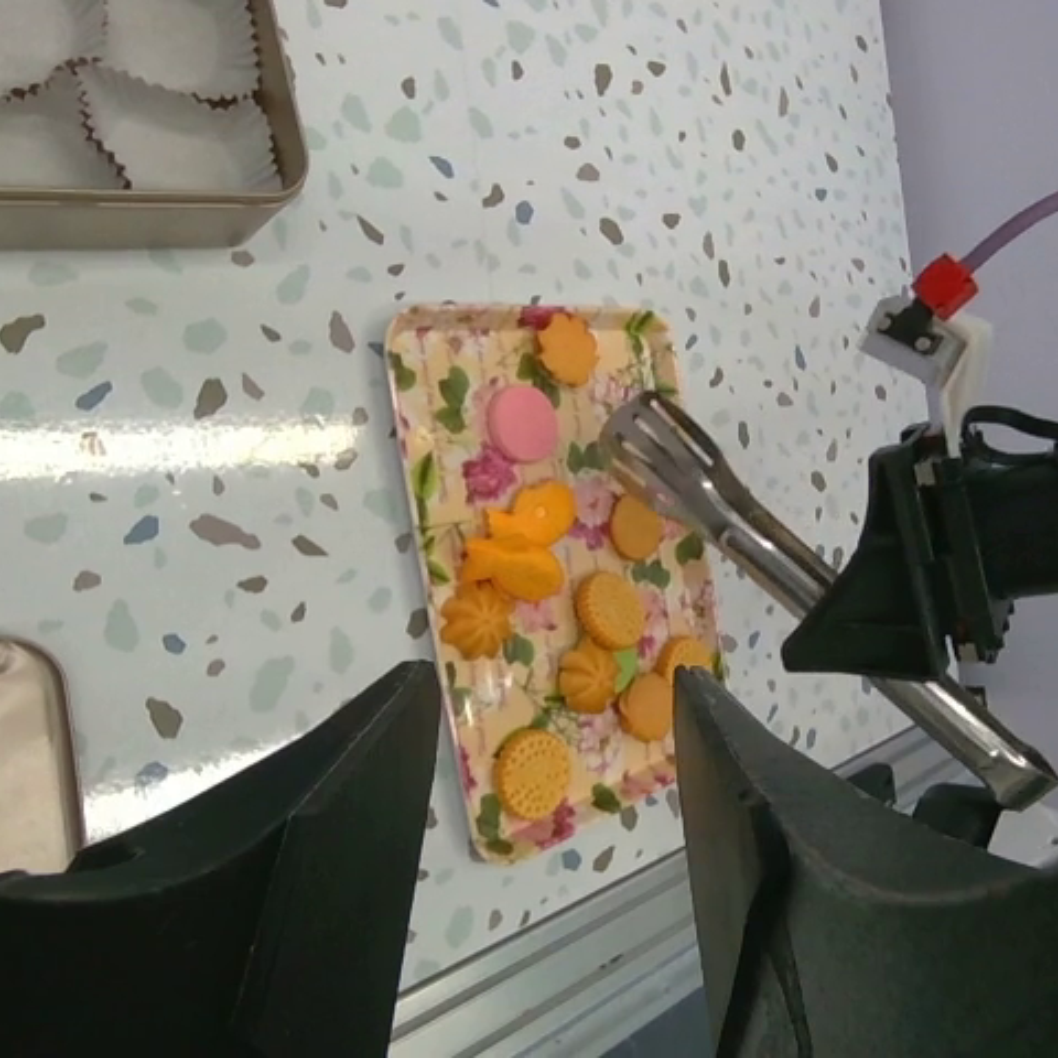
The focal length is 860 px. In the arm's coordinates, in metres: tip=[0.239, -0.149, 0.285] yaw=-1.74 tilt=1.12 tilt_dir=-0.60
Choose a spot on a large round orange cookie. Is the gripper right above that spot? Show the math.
Large round orange cookie: pixel (609, 605)
Where the gripper would land: (139, 654)
Error right in the image ≈ 0.243 m
Error up in the image ≈ 0.026 m
Image right, in the arm's axes = (cos(yaw), sin(yaw)) = (cos(-1.74), sin(-1.74)) = (-0.168, -0.986)
Image up, in the arm's axes = (-sin(yaw), cos(yaw)) = (0.986, -0.168)
Move = error right × image right + error up × image up = 0.243 × (-0.168, -0.986) + 0.026 × (0.986, -0.168) = (-0.015, -0.244) m
New position = tip + move = (0.239, -0.149) + (-0.015, -0.244) = (0.224, -0.393) m
Length of the move = √((-0.015)² + (-0.244)²) = 0.244 m
Lined up (within 0.02 m)? 0.244 ≥ 0.02, so no
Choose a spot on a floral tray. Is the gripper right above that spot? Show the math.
Floral tray: pixel (450, 353)
Where the gripper would land: (139, 654)
Error right in the image ≈ 0.143 m
Error up in the image ≈ 0.159 m
Image right, in the arm's axes = (cos(yaw), sin(yaw)) = (cos(-1.74), sin(-1.74)) = (-0.168, -0.986)
Image up, in the arm's axes = (-sin(yaw), cos(yaw)) = (0.986, -0.168)
Move = error right × image right + error up × image up = 0.143 × (-0.168, -0.986) + 0.159 × (0.986, -0.168) = (0.133, -0.168) m
New position = tip + move = (0.239, -0.149) + (0.133, -0.168) = (0.372, -0.317) m
Length of the move = √(0.133² + (-0.168)²) = 0.214 m
Lined up (within 0.02 m)? 0.214 ≥ 0.02, so no
